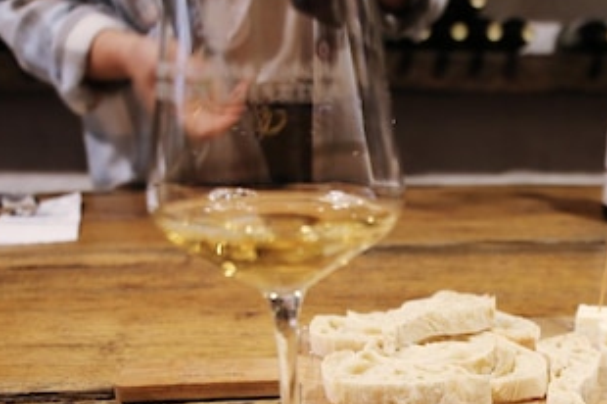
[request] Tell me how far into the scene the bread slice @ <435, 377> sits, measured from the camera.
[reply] approximately 58.6 centimeters
